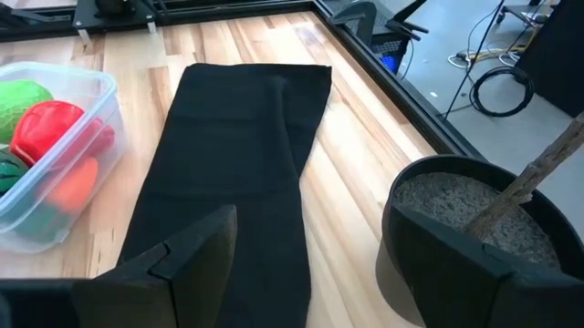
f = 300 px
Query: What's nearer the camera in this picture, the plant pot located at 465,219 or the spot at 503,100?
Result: Between the plant pot located at 465,219 and the spot at 503,100, the one closer to the camera is the plant pot located at 465,219.
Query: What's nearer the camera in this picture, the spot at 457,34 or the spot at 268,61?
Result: Between the spot at 457,34 and the spot at 268,61, the one closer to the camera is the spot at 268,61.
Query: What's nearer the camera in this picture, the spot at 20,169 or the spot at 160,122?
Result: Between the spot at 20,169 and the spot at 160,122, the one closer to the camera is the spot at 20,169.
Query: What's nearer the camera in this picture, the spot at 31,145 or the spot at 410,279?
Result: Between the spot at 31,145 and the spot at 410,279, the one closer to the camera is the spot at 410,279.
